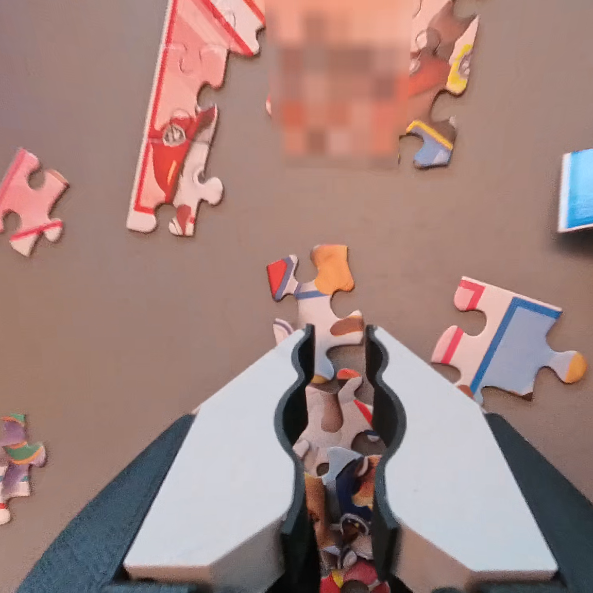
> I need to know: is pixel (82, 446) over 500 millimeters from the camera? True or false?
False
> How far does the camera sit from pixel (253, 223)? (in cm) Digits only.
18.3
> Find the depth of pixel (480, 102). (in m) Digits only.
0.161
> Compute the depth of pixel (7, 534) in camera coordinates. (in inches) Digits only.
7.6
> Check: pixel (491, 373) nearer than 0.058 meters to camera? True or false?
False
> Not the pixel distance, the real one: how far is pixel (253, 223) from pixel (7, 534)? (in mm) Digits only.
185
